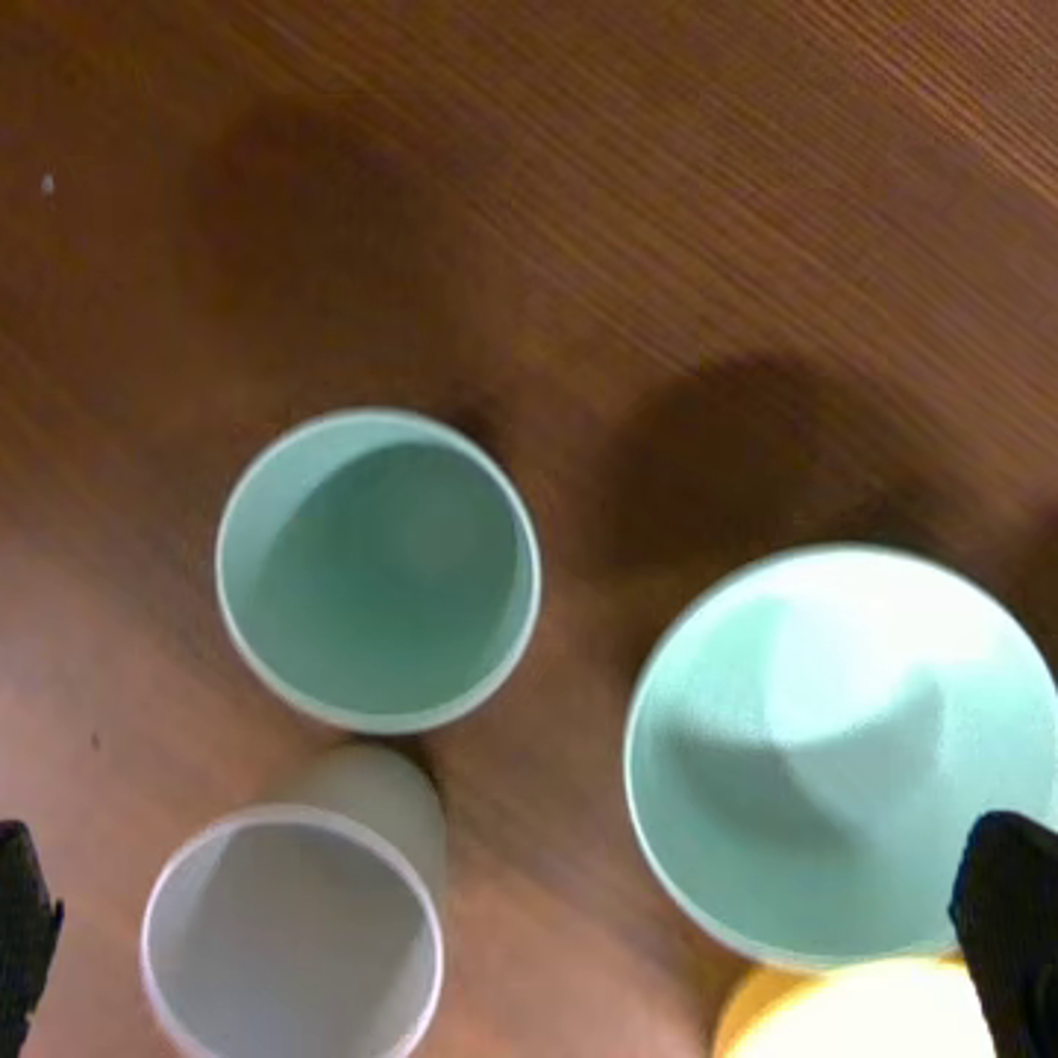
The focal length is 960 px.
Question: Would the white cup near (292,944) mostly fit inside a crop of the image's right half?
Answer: No

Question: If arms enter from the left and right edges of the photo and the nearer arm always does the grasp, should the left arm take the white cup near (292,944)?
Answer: Yes

